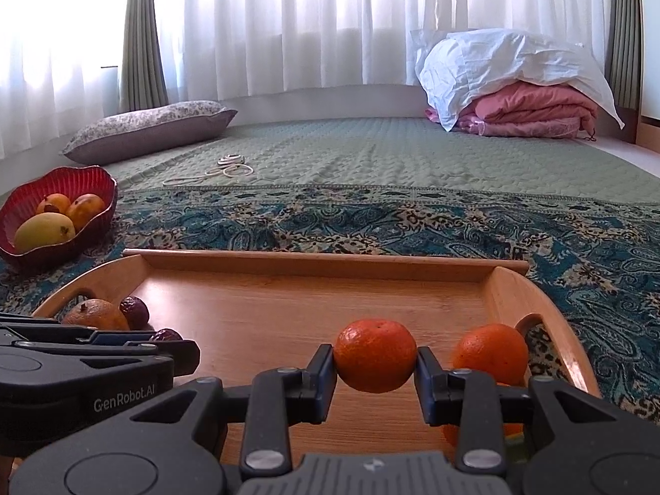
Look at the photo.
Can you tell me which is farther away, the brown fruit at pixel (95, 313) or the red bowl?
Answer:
red bowl
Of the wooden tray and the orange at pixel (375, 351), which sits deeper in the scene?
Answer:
wooden tray
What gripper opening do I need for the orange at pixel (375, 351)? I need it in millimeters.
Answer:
29
